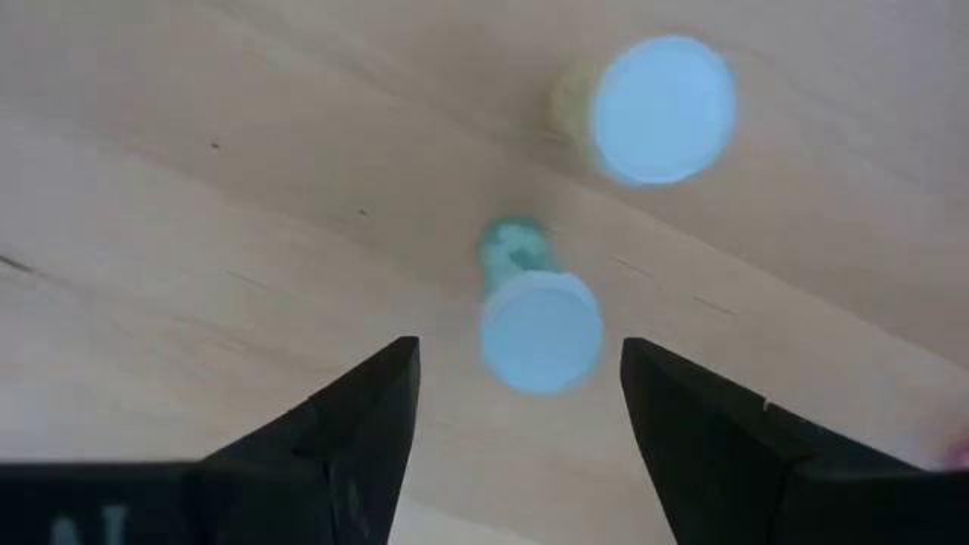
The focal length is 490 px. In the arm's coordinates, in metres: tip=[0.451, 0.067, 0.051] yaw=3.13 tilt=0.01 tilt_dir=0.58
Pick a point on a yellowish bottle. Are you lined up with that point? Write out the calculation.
Yellowish bottle: at (651, 111)
Spot straight below the gripper: (532, 350)
Offset right in the image ≈ 0.018 m
Offset up in the image ≈ 0.052 m
Image right, in the arm's axes = (cos(yaw), sin(yaw)) = (cos(3.13), sin(3.13)) = (-1.000, 0.012)
Image up, in the arm's axes = (-sin(yaw), cos(yaw)) = (-0.012, -1.000)
Move = offset right × image right + offset up × image up = 0.018 × (-1.000, 0.012) + 0.052 × (-0.012, -1.000) = (-0.019, -0.052) m
Goal = tip + move = (0.451, 0.067) + (-0.019, -0.052) = (0.432, 0.015) m
Distance to move = √((-0.019)² + (-0.052)²) = 0.055 m
Lined up (within 0.02 m)? 0.055 ≥ 0.02, so no
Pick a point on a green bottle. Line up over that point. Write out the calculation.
Green bottle: at (533, 309)
Spot straight below the gripper: (532, 350)
Offset right in the image ≈ 0.000 m
Offset up in the image ≈ 0.014 m
Image right, in the arm's axes = (cos(yaw), sin(yaw)) = (cos(3.13), sin(3.13)) = (-1.000, 0.012)
Image up, in the arm's axes = (-sin(yaw), cos(yaw)) = (-0.012, -1.000)
Move = offset right × image right + offset up × image up = 0.000 × (-1.000, 0.012) + 0.014 × (-0.012, -1.000) = (0.000, -0.014) m
Goal = tip + move = (0.451, 0.067) + (0.000, -0.014) = (0.451, 0.053) m
Distance to move = √(0.000² + (-0.014)²) = 0.014 m
Lined up before the move (within 0.02 m)? 0.014 < 0.02, so yes
